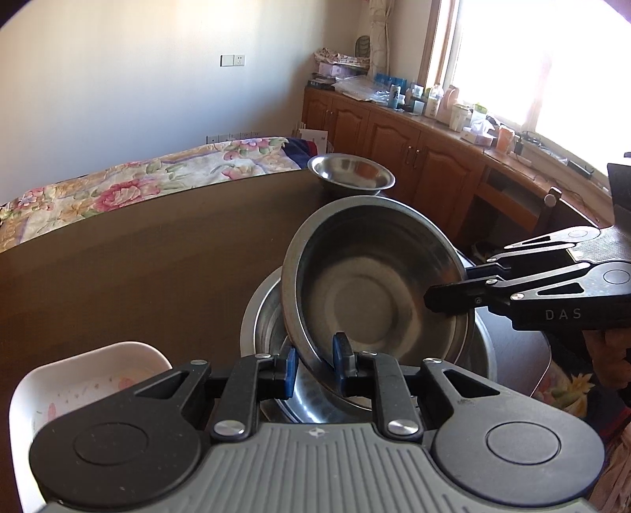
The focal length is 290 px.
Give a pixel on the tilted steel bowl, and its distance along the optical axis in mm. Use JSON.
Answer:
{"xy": [375, 292], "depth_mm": 198}

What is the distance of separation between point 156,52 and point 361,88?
4.297 feet

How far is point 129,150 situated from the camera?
4.950 ft

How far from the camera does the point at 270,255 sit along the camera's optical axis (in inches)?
12.04

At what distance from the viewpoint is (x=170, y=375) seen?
3.14 inches

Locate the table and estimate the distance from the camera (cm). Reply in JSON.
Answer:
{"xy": [138, 276], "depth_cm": 25.5}

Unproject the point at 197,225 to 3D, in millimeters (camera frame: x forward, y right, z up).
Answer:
(327, -145, 59)

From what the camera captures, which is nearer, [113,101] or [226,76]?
[113,101]

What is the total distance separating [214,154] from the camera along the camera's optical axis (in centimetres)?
115.3

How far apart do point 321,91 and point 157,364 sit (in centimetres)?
207.9

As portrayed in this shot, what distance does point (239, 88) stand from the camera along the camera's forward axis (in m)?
1.665

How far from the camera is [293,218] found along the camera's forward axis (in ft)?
1.197

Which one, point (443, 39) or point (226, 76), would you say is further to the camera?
point (226, 76)

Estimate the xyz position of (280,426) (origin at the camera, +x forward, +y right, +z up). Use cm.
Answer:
(6.4, -0.9, -3.6)

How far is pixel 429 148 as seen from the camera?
123.4cm

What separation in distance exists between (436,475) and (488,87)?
1910 mm

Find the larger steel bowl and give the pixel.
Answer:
[268, 316]

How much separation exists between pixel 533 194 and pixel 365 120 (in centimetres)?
101.4

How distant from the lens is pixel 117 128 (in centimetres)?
136.7

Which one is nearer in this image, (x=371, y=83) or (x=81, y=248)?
(x=81, y=248)
